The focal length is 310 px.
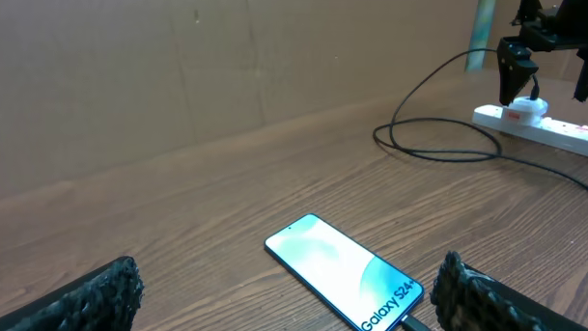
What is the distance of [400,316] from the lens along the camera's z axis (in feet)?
0.853

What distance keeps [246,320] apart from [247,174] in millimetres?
260

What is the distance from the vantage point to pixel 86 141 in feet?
1.724

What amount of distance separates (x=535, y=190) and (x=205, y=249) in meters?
0.424

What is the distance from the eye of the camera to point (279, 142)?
59.8cm

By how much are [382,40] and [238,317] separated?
69.8cm

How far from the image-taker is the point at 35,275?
343 millimetres

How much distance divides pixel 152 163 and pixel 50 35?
0.240 m

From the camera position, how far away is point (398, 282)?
289mm

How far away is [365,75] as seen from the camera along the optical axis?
30.14 inches

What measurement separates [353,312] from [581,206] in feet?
1.047

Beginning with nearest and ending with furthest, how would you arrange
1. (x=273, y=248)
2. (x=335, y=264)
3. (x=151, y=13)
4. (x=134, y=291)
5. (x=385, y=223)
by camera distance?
1. (x=134, y=291)
2. (x=335, y=264)
3. (x=273, y=248)
4. (x=385, y=223)
5. (x=151, y=13)

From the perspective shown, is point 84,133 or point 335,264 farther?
point 84,133

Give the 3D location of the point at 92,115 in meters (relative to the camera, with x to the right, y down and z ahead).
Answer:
(-0.336, -0.084, 0.517)

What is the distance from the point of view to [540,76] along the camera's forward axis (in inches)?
32.73

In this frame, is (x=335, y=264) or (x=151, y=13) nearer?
(x=335, y=264)

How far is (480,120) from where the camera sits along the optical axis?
58.8 cm

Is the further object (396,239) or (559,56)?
(559,56)

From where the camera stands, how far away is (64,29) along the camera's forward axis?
459 millimetres

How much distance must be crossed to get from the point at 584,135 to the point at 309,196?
1.402 feet

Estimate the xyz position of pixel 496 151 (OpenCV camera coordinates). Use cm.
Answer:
(32.4, -2.2, 49.8)

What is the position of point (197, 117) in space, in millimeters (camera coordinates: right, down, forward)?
(-186, -93, 604)

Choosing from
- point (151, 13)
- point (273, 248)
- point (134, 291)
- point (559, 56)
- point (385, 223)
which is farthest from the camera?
point (559, 56)
